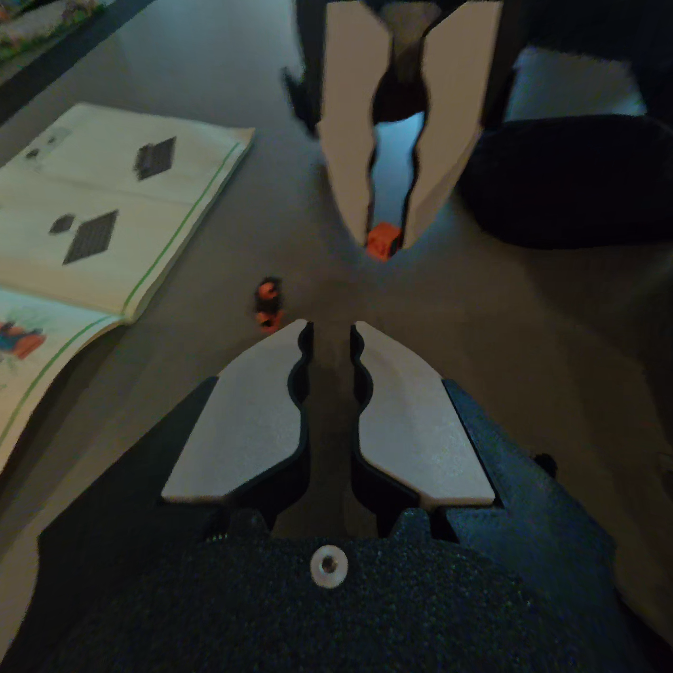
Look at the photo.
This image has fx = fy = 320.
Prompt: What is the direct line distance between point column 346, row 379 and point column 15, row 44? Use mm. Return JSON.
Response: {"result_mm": 511}

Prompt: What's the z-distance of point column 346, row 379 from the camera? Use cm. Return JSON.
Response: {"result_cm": 18.1}

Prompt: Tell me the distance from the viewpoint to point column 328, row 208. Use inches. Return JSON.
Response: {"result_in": 9.7}

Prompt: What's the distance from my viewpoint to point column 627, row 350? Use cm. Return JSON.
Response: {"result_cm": 19.2}

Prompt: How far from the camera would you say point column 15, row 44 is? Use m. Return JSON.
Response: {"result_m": 0.348}

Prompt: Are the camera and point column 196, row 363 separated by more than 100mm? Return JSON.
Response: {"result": true}

